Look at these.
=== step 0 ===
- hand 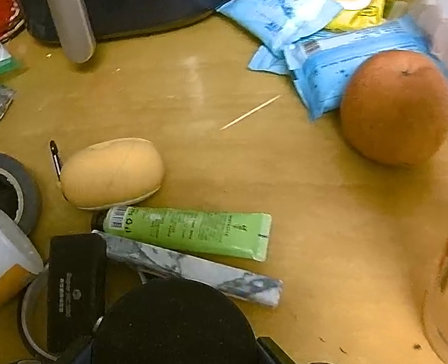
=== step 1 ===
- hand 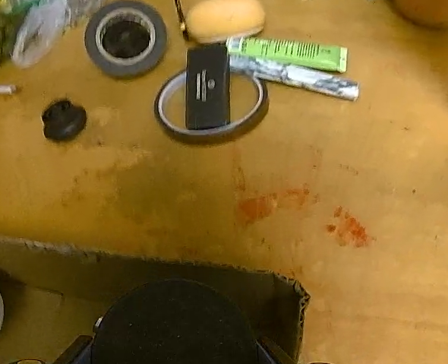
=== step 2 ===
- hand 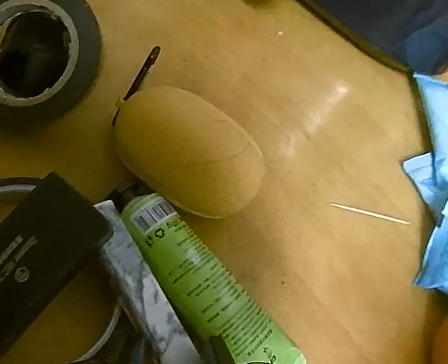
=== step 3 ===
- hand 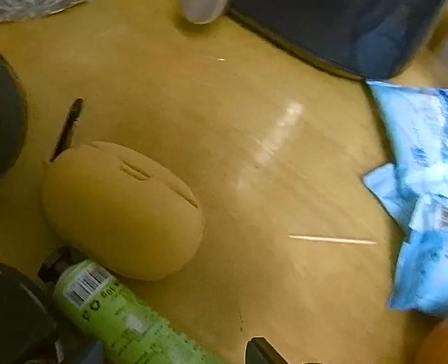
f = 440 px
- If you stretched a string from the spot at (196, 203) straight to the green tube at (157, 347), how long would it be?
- It comes to 6.0 cm.
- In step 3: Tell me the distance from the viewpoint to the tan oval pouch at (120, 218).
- It's roughly 16.7 cm from the lens.
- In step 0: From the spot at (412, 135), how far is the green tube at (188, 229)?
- roughly 15.3 cm
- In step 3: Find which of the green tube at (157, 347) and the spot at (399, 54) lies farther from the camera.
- Farther: the spot at (399, 54)
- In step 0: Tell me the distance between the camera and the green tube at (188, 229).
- Close to 26.2 cm.
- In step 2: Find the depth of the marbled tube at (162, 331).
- Depth: 15.9 cm.
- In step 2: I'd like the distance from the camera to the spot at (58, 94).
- 18.9 cm from the camera.
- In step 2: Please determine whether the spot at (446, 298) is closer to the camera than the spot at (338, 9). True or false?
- true
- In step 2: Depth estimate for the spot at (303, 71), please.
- About 31.6 cm.
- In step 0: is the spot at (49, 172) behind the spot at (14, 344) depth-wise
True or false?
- true
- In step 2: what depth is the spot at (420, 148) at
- I'd say 32.2 cm.
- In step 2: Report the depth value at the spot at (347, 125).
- It's 30.0 cm away.
